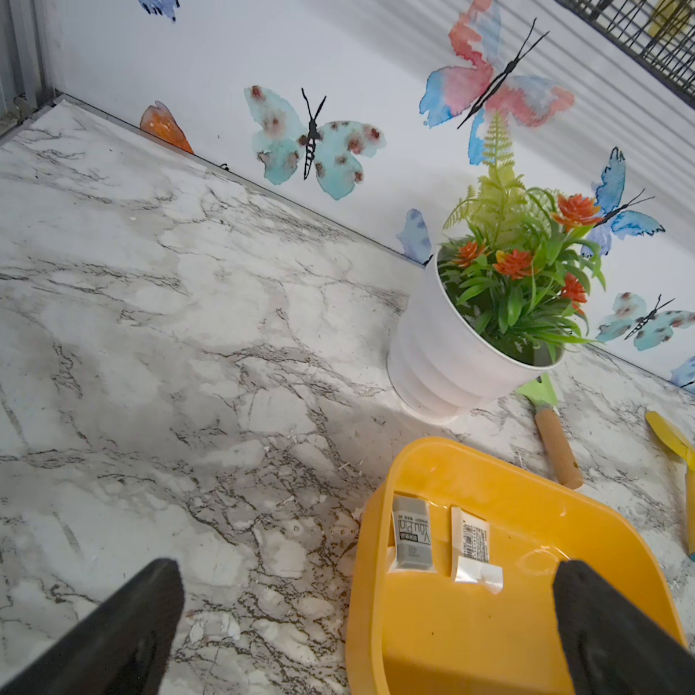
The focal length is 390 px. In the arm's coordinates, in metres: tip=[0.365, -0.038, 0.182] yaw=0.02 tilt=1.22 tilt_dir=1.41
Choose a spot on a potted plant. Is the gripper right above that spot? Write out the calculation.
Potted plant: pixel (492, 319)
Spot straight below the gripper: (226, 650)
Gap right in the picture ≈ 0.129 m
Gap up in the picture ≈ 0.183 m
Picture right, in the arm's axes = (cos(yaw), sin(yaw)) = (cos(0.02), sin(0.02)) = (1.000, 0.020)
Picture up, in the arm's axes = (-sin(yaw), cos(yaw)) = (-0.020, 1.000)
Move = gap right × picture right + gap up × picture up = 0.129 × (1.000, 0.020) + 0.183 × (-0.020, 1.000) = (0.125, 0.186) m
New position = tip + move = (0.365, -0.038) + (0.125, 0.186) = (0.490, 0.148) m
Distance to move = √(0.125² + 0.186²) = 0.224 m
Lined up (within 0.02 m)? 0.224 ≥ 0.02, so no
